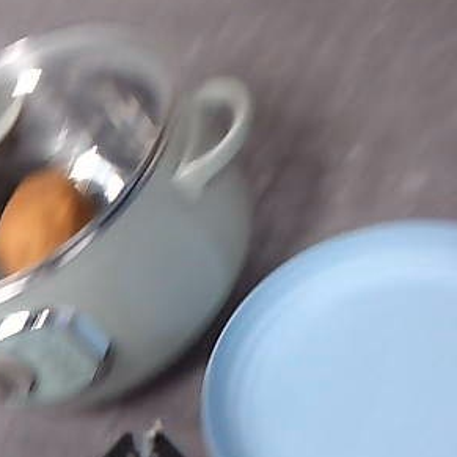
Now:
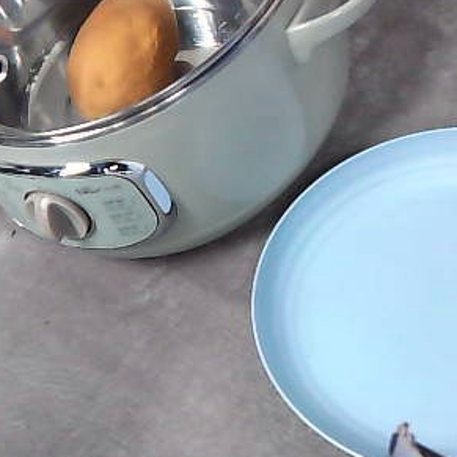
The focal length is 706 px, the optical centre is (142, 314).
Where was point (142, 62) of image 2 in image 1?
[60, 228]
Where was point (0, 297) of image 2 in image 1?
out of view
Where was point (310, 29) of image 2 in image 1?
[197, 169]
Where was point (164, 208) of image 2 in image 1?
[102, 348]
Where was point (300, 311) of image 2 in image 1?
[253, 427]
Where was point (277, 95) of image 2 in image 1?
[183, 230]
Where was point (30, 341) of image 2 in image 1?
out of view
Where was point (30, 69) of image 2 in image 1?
out of view
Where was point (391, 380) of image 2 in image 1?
out of view
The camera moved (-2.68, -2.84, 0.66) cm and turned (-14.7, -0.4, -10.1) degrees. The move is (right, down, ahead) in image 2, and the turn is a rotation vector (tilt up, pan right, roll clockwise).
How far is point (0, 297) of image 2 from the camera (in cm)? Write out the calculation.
Same point in image 1: out of view, so can't triangulate
Estimated depth ≈ 50.2 cm
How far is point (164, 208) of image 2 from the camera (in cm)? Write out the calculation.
Same point in image 1: (102, 348)
Lens distortion: small
With the camera's turn undone = (102, 348) rotated by (14.7, 0.4, 10.1) degrees = (117, 158)
Shift in y = 158 - 208 = -50 px
Pixels from centre = 158 - 314 = -156 px
Depth = (focal length · move down - pixels from centre · move ahead) / shift = (706 · (-2.84) - (-156) · 0.66) / (-50) = (-2005.04 - (-102.96)) / (-50) = -1902.08 / (-50) = 38.0 cm
